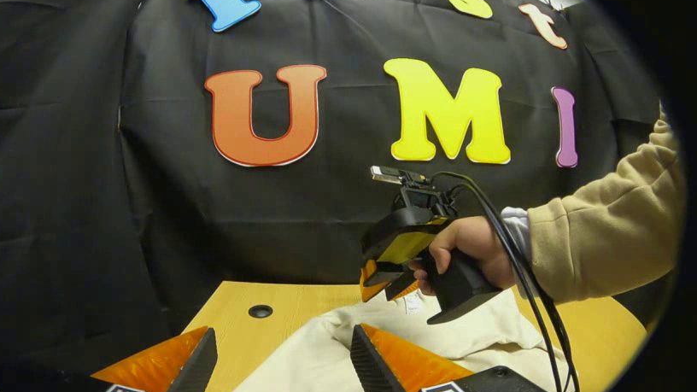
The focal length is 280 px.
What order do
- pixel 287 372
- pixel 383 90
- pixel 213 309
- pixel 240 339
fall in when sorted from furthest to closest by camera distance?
pixel 383 90, pixel 213 309, pixel 240 339, pixel 287 372

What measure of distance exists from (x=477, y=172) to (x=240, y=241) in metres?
0.626

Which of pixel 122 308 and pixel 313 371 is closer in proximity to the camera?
pixel 313 371

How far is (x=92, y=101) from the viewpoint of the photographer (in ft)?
1.465

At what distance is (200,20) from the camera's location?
59.1 centimetres

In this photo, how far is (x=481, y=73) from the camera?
605 millimetres

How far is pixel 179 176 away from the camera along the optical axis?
1.950ft

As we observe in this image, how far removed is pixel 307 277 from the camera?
662mm

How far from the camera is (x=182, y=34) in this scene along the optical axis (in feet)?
1.899

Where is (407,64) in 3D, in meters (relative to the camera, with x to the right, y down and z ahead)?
(0.164, -0.367, 0.598)

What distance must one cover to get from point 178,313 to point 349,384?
680 millimetres

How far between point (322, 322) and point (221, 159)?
0.486 m

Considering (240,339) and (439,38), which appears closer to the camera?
(240,339)

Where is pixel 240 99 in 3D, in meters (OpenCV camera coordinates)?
(-0.257, -0.283, 0.611)

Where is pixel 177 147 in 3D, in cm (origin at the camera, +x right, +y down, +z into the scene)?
(-42.7, -15.3, 58.8)

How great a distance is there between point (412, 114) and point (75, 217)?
0.877 meters

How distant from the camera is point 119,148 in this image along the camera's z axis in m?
0.547

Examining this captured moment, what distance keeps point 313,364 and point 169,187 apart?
59.2cm

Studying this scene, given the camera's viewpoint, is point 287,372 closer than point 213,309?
Yes

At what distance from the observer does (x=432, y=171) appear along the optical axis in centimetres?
62.6

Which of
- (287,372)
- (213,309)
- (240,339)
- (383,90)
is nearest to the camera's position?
(287,372)

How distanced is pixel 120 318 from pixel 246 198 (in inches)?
22.06

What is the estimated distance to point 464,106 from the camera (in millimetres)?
605
